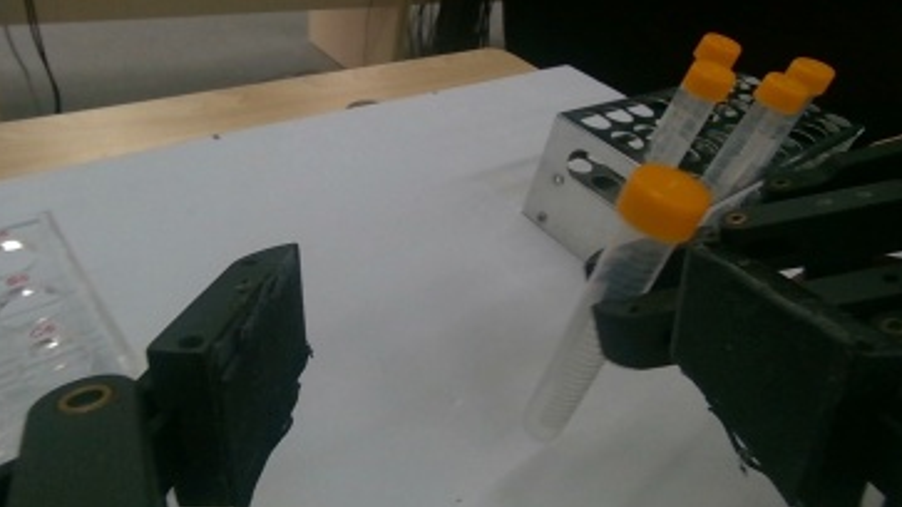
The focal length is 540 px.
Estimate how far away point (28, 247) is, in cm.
17.1
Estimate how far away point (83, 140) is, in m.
0.369
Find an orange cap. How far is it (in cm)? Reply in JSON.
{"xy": [664, 200], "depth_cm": 13.2}
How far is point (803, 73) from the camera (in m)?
0.258
